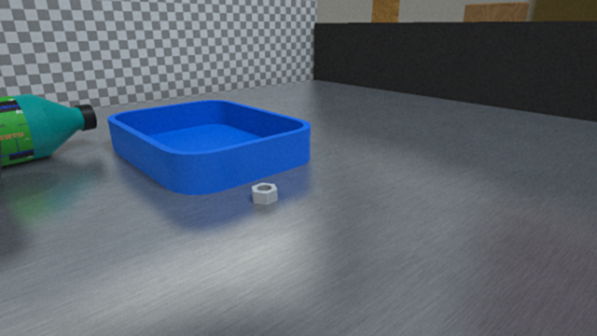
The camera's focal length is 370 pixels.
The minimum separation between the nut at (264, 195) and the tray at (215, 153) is 3 cm.
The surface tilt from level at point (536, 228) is 0°.
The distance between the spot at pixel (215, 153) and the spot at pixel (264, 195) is 6 cm.
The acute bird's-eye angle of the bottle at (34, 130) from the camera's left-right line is 50°.
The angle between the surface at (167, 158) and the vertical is 0°.
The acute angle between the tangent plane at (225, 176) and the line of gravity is 0°.
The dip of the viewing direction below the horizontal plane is 21°.
